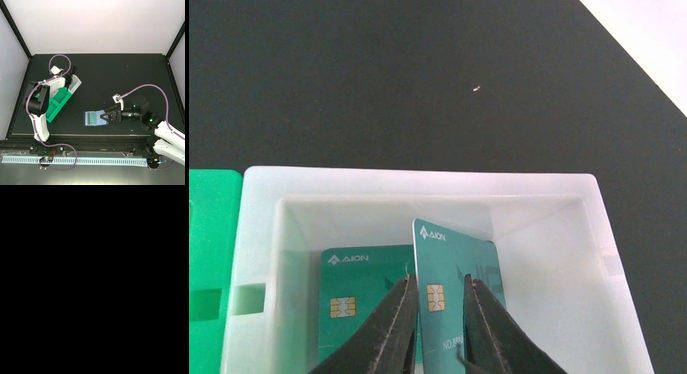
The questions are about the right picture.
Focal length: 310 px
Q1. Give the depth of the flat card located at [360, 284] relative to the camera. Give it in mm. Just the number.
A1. 134

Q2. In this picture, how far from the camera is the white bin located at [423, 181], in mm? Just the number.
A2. 101

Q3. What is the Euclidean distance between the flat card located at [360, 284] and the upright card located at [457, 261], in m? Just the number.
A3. 0.046

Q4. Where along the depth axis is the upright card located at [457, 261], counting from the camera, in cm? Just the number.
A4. 12.1

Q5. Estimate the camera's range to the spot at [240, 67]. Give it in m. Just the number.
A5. 0.188

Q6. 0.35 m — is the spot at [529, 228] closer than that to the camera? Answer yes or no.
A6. Yes

